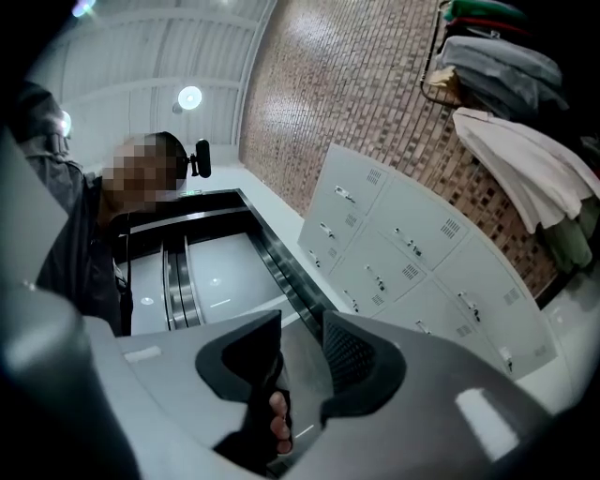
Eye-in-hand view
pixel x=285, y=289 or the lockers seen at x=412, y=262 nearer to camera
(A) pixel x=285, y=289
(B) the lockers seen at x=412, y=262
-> (B) the lockers seen at x=412, y=262
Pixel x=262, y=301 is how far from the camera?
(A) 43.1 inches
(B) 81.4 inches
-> (A) 43.1 inches
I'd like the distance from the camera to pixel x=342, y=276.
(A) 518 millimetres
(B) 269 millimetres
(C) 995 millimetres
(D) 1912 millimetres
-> (C) 995 millimetres
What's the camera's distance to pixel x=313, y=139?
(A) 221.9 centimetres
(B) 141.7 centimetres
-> (B) 141.7 centimetres
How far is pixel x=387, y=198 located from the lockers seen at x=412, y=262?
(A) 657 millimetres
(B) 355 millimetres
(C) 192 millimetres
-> (B) 355 millimetres
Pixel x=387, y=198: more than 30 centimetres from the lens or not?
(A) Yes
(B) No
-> (A) Yes
